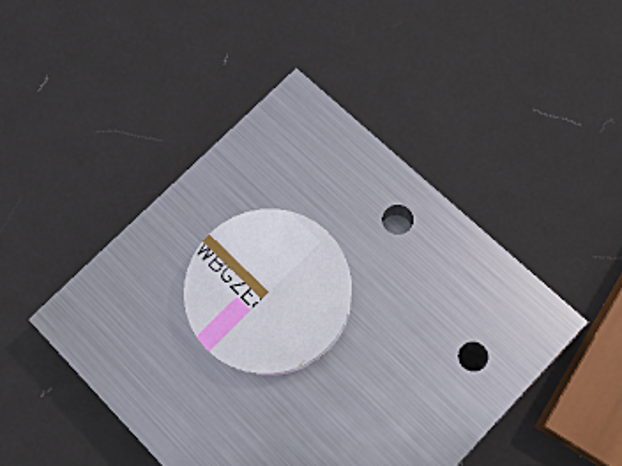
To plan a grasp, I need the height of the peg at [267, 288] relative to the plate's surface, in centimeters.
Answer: 0.9 cm
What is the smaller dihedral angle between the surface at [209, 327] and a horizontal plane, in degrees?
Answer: 0°
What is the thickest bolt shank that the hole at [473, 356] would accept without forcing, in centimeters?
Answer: 0.9 cm
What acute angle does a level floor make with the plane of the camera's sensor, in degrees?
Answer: 18°
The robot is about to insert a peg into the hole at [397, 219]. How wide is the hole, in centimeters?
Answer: 1.0 cm
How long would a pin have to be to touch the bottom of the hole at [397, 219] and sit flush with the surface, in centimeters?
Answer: 1.1 cm
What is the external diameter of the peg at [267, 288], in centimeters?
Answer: 5.3 cm
